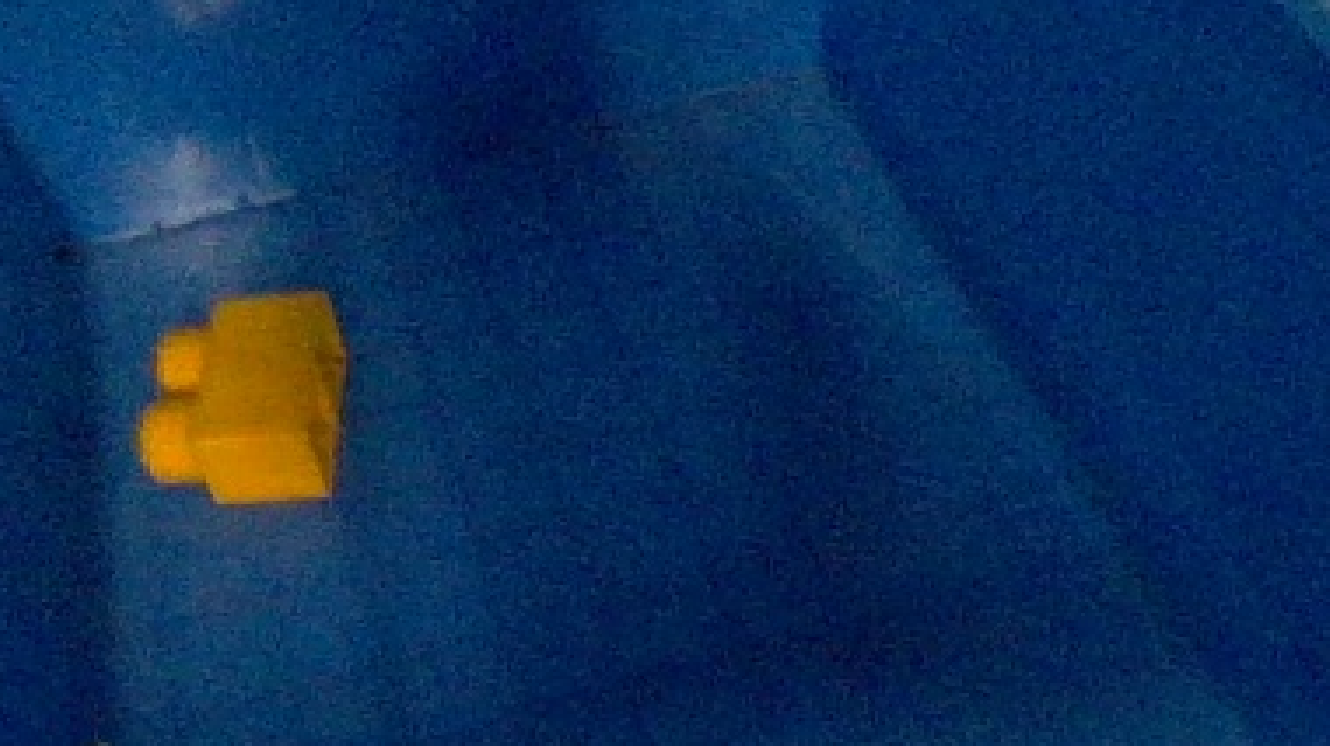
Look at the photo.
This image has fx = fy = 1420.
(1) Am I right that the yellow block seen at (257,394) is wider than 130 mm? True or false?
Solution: False.
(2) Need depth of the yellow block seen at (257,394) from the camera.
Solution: Approximately 441 mm.
